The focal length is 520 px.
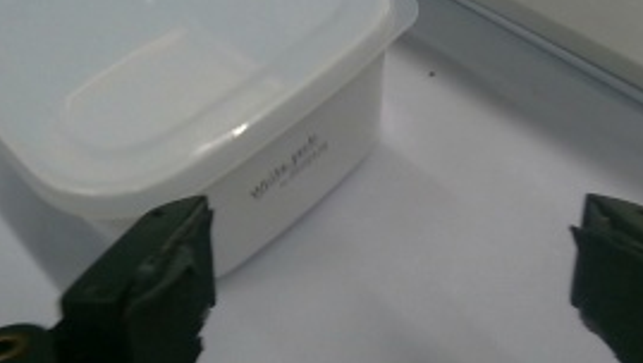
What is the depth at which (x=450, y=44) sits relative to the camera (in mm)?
228

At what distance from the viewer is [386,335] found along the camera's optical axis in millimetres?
158

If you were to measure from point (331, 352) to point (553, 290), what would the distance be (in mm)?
73

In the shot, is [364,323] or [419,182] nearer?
[364,323]

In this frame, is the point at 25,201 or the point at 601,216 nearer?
the point at 601,216

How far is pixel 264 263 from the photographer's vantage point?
17.6 cm

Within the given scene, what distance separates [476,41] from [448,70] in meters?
0.02

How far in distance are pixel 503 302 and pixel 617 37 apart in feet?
0.39

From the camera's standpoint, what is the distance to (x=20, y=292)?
0.18m

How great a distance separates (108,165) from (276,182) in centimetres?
5.0

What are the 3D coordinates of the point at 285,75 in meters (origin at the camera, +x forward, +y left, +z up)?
(0.140, 0.009, 0.028)

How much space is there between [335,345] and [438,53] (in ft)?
0.44

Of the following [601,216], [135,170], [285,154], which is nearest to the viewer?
[601,216]

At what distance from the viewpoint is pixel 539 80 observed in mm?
211

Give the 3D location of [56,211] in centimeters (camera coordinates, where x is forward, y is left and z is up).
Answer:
(19.6, 9.7, -1.1)

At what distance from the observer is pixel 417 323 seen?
6.26 inches

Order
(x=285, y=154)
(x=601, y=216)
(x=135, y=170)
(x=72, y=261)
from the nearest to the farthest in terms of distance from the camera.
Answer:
1. (x=601, y=216)
2. (x=135, y=170)
3. (x=285, y=154)
4. (x=72, y=261)

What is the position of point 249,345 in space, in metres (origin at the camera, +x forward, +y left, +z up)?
(0.160, 0.022, -0.051)

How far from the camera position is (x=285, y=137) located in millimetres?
150

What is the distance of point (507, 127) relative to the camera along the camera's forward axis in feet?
0.65

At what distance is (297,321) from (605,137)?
13.4 centimetres

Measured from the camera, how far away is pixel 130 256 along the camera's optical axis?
0.08 metres
